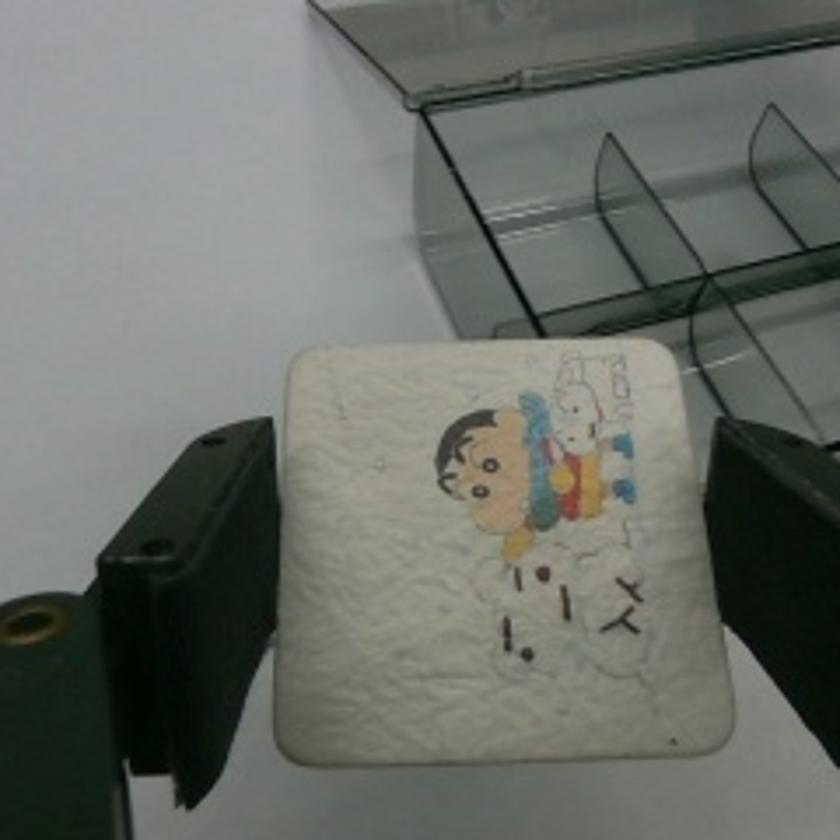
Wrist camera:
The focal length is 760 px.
* **the card real width:** 2.1 inches
* **Distance (the card located at column 498, row 635, the box located at column 771, row 183):** 8.6 inches
* **farther target (the box, the card):** the box
